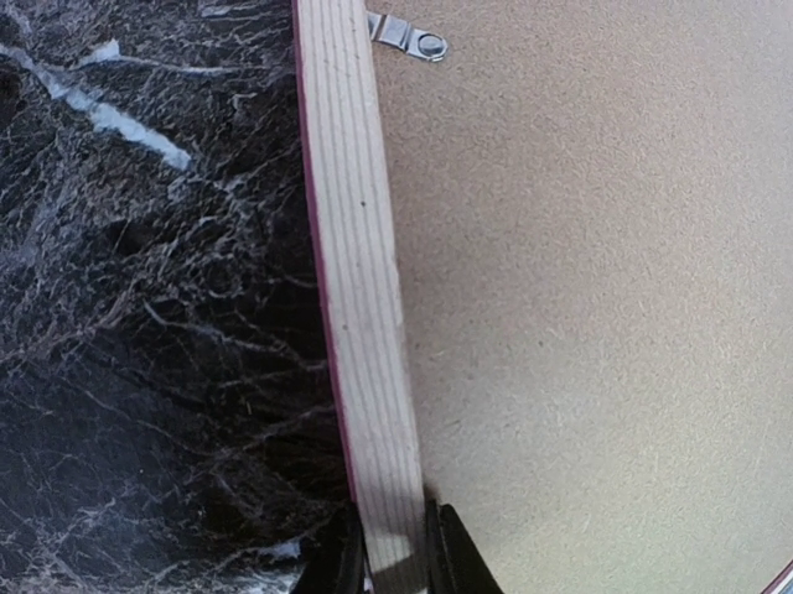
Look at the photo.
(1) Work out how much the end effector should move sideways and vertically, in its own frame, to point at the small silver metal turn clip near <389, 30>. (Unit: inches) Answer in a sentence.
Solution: The alignment correction needed for the small silver metal turn clip near <389, 30> in gripper coordinates is 0.1 inches left and 4.3 inches up.
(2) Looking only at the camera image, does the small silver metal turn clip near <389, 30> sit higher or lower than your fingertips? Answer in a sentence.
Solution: In the camera image, the small silver metal turn clip near <389, 30> appears higher than the fingertips.
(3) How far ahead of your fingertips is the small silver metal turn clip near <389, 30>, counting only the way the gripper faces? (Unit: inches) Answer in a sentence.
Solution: To be level with the small silver metal turn clip near <389, 30>, the gripper must still advance 1.8 inches.
